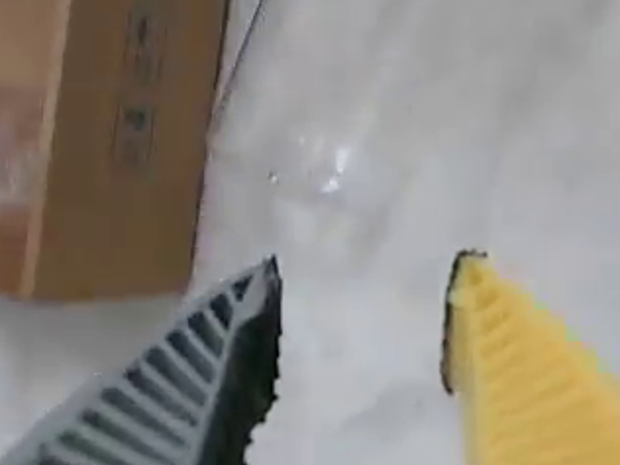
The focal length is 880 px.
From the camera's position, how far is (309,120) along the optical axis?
9.25 inches

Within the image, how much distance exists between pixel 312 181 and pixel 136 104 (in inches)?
2.07

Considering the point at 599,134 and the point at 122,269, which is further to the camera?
the point at 122,269

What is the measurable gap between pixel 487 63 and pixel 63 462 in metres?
0.14

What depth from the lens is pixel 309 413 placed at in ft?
0.77

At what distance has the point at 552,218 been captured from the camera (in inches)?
7.61

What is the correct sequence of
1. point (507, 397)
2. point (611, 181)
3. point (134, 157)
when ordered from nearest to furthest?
1. point (507, 397)
2. point (611, 181)
3. point (134, 157)

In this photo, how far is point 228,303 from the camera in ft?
0.39

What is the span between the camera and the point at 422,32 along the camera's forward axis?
0.702ft

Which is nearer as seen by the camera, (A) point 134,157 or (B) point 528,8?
(B) point 528,8

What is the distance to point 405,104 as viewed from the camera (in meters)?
0.22

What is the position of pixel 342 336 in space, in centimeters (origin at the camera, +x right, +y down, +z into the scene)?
(0.8, 2.6, 22.8)

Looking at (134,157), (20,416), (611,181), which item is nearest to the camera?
(611,181)

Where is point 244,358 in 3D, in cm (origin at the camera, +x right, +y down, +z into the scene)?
(-0.8, 1.6, 11.3)

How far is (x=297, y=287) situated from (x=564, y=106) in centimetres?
8.6

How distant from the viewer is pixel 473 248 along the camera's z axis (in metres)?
0.20

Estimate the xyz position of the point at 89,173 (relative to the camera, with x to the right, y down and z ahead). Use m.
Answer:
(-0.057, -0.015, 0.233)

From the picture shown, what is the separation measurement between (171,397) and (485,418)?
3.6 cm

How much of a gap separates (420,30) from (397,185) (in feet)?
0.13

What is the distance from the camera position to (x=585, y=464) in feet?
0.31

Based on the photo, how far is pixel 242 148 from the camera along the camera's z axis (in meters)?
0.25

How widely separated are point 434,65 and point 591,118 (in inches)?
1.65
